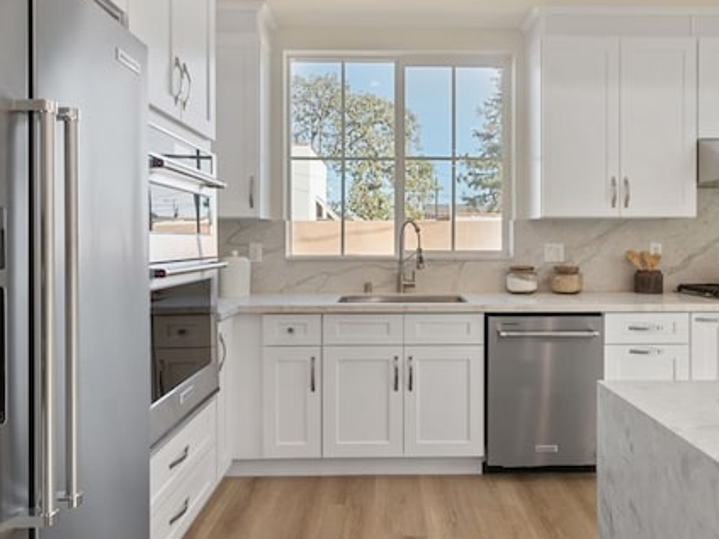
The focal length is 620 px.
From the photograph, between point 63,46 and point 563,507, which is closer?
point 63,46

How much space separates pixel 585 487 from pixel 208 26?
2.70m

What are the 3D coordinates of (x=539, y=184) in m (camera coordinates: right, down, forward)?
(1.00, -0.47, 3.36)

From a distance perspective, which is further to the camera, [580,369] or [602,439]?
[580,369]

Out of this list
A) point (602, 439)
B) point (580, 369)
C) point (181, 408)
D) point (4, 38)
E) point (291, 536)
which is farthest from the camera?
point (580, 369)

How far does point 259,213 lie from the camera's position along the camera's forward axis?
333cm

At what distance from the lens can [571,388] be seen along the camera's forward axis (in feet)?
9.89

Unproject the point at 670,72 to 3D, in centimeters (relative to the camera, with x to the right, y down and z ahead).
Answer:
(169, -107, 324)

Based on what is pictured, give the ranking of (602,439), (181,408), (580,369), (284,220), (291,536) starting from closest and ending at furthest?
(602,439) < (181,408) < (291,536) < (580,369) < (284,220)

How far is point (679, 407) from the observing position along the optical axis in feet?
3.41

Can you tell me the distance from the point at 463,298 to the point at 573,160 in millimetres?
963

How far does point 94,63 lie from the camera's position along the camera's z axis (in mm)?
1230

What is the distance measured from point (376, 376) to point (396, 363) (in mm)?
123

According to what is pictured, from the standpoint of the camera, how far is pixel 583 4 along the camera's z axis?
320cm

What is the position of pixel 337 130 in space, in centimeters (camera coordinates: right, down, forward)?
(-13, -85, 373)

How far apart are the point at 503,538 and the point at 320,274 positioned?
1830 mm

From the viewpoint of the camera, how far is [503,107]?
12.1ft

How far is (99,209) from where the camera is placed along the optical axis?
4.12 feet

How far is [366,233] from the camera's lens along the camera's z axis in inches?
147

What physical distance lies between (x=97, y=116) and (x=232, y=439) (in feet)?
7.09

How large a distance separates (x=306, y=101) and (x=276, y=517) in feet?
7.67

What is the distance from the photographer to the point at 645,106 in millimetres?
3251

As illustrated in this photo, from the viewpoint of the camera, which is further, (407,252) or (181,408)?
(407,252)
